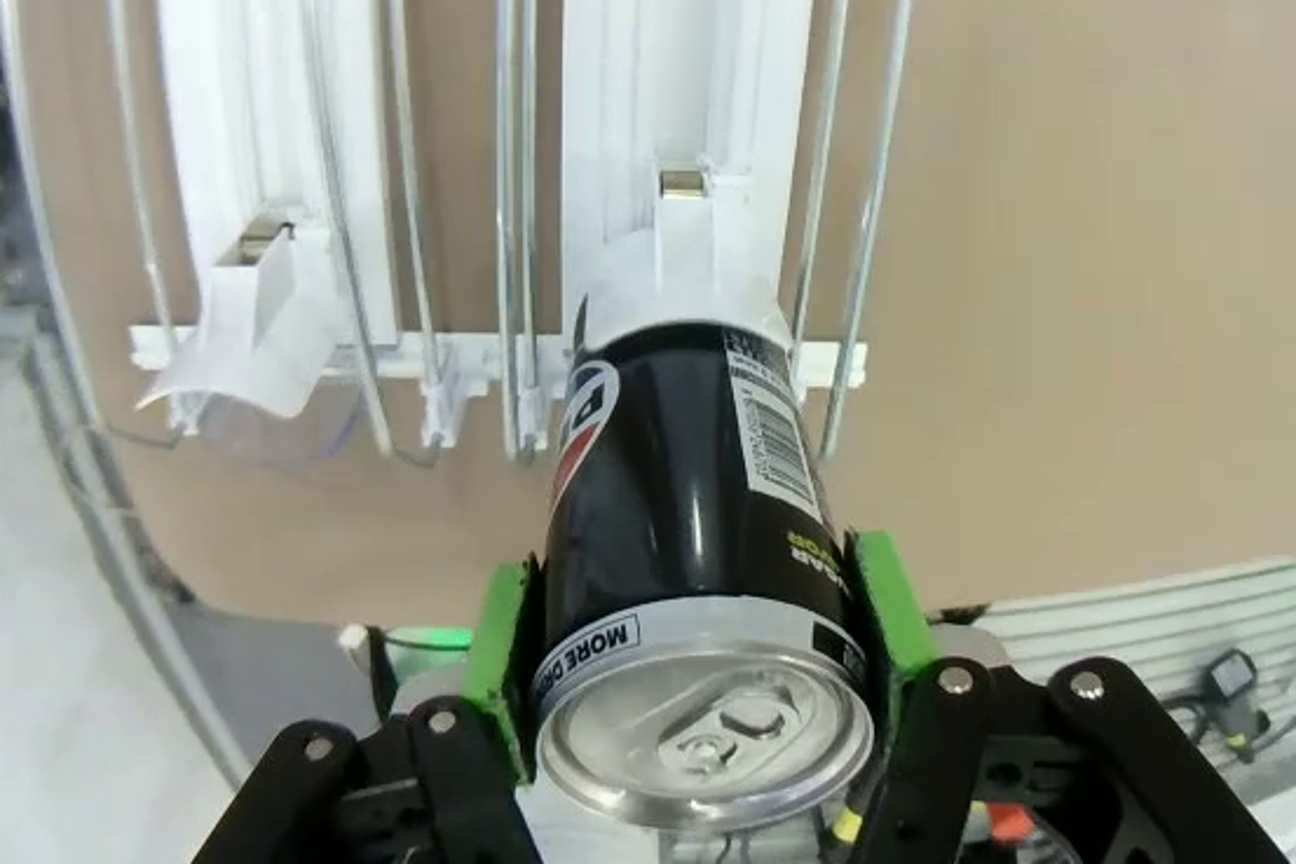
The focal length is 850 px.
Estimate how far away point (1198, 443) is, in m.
0.309
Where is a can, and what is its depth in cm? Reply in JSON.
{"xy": [697, 684], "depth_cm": 11.1}
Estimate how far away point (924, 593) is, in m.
0.341
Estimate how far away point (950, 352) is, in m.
0.277
